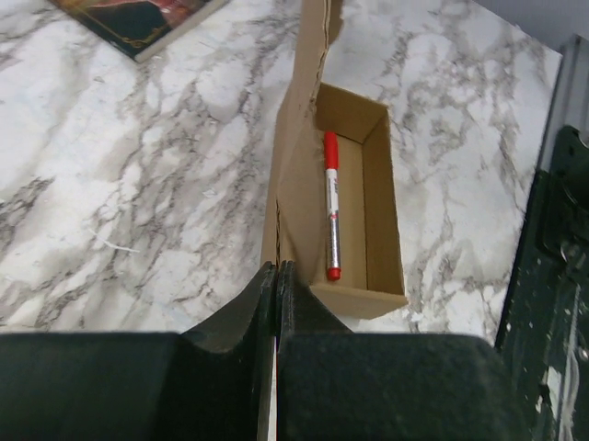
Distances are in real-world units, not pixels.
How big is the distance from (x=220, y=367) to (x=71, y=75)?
356 millimetres

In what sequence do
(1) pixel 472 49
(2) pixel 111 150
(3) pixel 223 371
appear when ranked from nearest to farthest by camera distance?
(3) pixel 223 371, (2) pixel 111 150, (1) pixel 472 49

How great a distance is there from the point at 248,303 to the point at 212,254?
18.9 centimetres

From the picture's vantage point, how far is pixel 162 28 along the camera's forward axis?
13.48 inches

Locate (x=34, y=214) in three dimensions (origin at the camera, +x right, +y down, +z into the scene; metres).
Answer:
(-0.190, -0.008, 0.257)

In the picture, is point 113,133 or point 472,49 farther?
point 472,49

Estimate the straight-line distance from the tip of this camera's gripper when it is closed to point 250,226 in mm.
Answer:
151

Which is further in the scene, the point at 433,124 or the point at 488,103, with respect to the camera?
the point at 488,103

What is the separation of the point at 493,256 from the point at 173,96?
33.9cm

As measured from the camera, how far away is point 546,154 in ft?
1.40

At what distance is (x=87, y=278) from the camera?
0.819 ft

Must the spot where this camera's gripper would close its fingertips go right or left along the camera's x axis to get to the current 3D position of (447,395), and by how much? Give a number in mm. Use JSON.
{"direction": "right", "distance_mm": 20}

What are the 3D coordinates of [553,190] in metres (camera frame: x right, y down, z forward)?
(0.285, -0.039, 0.398)

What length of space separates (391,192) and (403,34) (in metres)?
0.28

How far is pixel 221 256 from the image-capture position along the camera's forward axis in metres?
0.28

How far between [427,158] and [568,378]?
237 mm

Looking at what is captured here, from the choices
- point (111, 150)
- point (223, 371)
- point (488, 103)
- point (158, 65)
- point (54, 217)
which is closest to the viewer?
point (223, 371)

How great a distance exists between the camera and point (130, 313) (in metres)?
0.25

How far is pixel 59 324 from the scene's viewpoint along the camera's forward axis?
9.22 inches

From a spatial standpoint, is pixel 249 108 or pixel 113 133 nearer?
pixel 113 133

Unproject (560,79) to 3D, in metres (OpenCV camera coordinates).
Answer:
(0.371, -0.206, 0.503)

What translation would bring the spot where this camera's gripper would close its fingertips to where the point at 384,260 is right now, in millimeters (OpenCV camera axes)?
(72, 8, 122)

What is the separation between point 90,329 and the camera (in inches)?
9.37

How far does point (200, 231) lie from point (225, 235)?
0.064ft

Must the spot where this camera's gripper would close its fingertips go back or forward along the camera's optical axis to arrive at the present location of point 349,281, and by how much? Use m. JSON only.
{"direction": "forward", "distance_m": 0.137}

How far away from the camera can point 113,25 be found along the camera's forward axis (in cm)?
33.1

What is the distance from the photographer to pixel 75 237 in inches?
10.16
